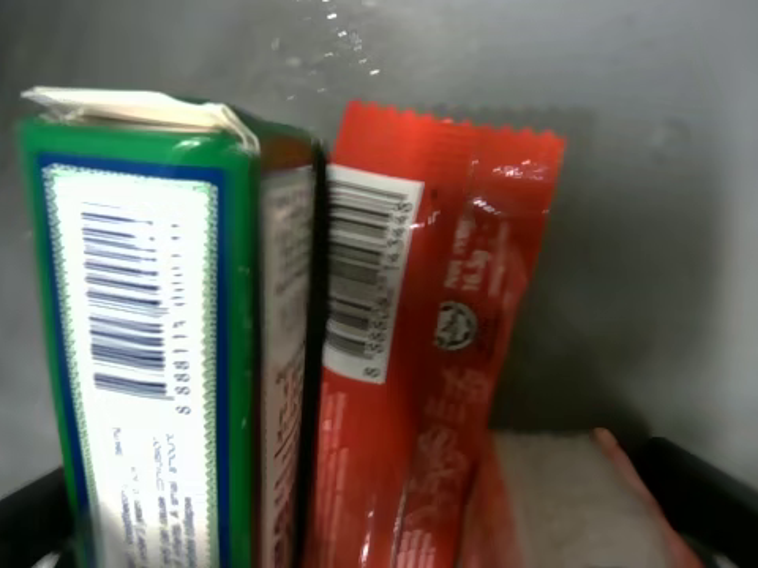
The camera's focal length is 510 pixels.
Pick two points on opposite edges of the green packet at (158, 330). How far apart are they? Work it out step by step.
Real size ≈ 3.4 cm
Opposite edges: (47, 325), (306, 337)
Size in the image = √((306 - 47)² + (337 - 325)²) = 259 px
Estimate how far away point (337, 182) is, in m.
0.08
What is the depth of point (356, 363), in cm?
8.2
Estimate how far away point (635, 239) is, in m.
0.09
